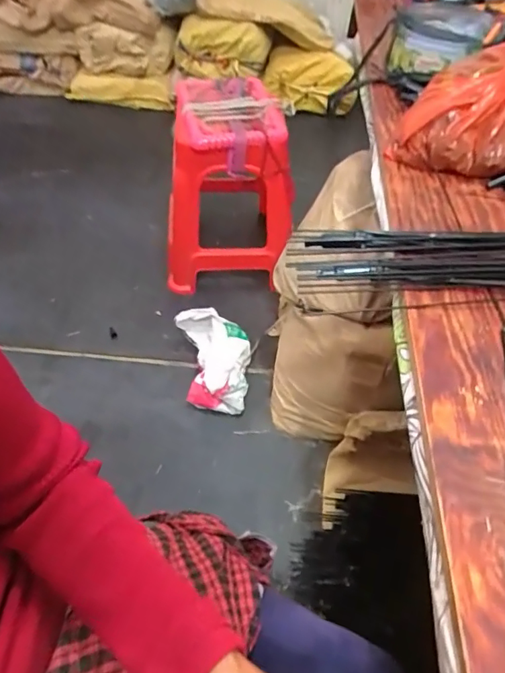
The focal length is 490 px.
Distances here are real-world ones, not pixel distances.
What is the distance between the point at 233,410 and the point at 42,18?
1.951m

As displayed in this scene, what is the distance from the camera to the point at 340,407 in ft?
3.690

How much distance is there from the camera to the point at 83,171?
1.976 metres

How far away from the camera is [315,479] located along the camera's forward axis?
3.904 ft

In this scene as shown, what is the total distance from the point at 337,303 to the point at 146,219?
36.95 inches

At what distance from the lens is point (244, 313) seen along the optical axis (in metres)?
1.579

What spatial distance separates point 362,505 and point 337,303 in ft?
1.523

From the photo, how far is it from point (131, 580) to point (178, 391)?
3.204ft

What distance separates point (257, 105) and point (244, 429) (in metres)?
0.868

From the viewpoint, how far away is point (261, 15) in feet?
6.845

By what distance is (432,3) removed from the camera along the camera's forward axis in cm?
100.8

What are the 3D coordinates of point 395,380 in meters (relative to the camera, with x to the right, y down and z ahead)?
(0.280, 0.086, 0.967)

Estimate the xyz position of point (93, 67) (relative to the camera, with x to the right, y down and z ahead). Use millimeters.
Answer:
(-716, -1208, 2223)

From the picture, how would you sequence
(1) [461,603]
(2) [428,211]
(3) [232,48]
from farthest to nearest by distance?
1. (3) [232,48]
2. (2) [428,211]
3. (1) [461,603]

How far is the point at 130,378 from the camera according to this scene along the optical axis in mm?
1356

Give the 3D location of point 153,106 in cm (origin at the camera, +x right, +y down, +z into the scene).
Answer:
(-44.2, -102.7, 220.9)

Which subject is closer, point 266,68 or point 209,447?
point 209,447

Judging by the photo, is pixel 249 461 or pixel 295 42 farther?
pixel 295 42

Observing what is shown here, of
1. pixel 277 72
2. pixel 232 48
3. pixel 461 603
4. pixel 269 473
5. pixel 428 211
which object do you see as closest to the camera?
pixel 461 603

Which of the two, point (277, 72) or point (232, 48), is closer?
point (232, 48)

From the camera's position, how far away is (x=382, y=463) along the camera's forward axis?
3.783ft

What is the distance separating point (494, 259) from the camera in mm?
557

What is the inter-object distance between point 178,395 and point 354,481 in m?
0.492
